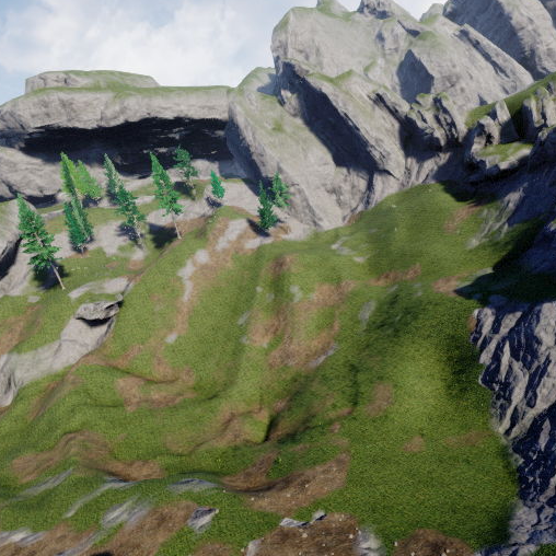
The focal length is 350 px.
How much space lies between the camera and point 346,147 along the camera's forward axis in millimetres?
79060

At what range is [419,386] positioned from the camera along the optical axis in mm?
32619

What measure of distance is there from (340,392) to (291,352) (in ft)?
37.9

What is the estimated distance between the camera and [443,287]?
41.4 m

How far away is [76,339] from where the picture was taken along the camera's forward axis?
176ft

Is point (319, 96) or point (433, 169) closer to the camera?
point (433, 169)

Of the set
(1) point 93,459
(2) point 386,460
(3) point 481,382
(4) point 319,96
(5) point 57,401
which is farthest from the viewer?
(4) point 319,96

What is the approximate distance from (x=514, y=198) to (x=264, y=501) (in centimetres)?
4948

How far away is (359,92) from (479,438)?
7163cm

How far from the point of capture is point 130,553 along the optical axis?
20.6 metres

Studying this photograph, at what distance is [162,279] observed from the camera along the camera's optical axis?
61.7 meters

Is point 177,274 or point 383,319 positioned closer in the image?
point 383,319

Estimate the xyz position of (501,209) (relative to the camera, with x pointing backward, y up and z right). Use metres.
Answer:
(-49.52, 9.55, 31.56)

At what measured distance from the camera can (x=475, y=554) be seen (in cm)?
1670

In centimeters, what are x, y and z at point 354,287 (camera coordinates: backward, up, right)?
(-5197, -147, 1134)

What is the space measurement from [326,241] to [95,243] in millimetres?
48733

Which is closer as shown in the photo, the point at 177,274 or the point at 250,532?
the point at 250,532

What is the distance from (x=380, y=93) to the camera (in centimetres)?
7378

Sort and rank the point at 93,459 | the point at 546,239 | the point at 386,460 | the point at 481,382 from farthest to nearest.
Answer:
the point at 546,239 > the point at 93,459 > the point at 481,382 > the point at 386,460

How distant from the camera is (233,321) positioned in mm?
54847

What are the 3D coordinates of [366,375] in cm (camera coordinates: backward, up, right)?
(-3632, -1036, 929)

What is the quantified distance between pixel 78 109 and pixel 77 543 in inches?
3255

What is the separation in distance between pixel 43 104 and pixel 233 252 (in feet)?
175
